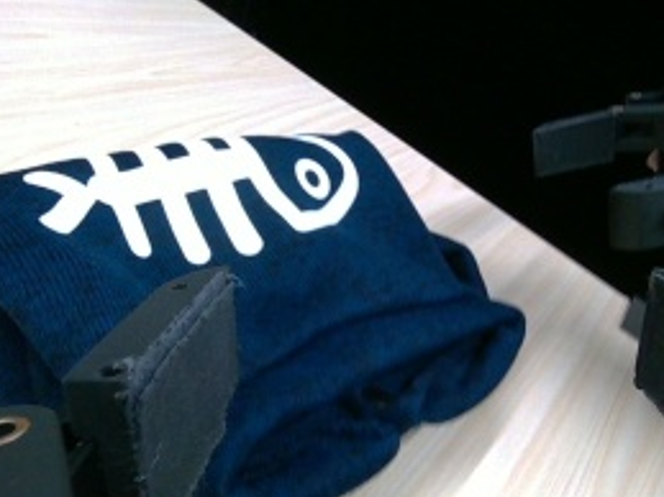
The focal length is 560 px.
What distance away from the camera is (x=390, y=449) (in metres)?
0.177

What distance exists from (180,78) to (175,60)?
0.026m

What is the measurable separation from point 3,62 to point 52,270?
9.22 inches

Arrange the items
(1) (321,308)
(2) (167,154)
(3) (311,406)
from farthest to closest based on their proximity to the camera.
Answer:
(2) (167,154)
(1) (321,308)
(3) (311,406)

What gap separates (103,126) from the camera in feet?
1.062

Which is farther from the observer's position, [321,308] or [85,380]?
[321,308]

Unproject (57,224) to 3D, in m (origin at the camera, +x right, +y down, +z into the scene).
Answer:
(-0.087, -0.008, 0.188)

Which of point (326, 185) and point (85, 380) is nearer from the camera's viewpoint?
point (85, 380)

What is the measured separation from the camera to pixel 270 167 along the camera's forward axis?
0.248 meters

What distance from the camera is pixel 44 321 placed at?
0.156 metres

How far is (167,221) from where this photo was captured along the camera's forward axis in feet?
0.718

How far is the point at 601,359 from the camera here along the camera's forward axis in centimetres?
30.2

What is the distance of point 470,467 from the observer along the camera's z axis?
22.0cm

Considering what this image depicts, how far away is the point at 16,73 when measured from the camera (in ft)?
1.106

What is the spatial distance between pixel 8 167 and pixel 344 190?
6.13 inches

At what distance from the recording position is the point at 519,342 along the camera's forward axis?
23.3 cm

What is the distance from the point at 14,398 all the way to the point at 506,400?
19.7 centimetres

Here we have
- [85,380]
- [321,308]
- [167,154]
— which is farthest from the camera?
[167,154]

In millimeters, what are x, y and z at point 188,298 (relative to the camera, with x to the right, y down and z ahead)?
(-21, 8, 85)

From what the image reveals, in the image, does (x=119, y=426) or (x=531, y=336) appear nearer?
(x=119, y=426)

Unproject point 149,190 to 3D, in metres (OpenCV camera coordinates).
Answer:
(-0.069, -0.022, 0.222)

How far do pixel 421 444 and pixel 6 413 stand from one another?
182 millimetres

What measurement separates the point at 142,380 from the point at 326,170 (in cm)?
21.2
